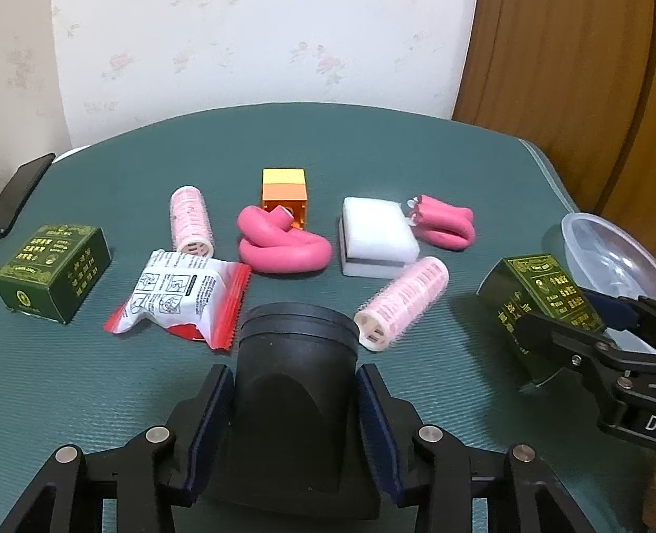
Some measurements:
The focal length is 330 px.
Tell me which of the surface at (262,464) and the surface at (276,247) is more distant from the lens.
the surface at (276,247)
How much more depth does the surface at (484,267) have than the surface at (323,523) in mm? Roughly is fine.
137 mm
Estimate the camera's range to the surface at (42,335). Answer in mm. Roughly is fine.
145 mm
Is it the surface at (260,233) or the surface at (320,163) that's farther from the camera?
the surface at (320,163)
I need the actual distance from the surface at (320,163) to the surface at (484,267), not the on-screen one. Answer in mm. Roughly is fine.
177 mm
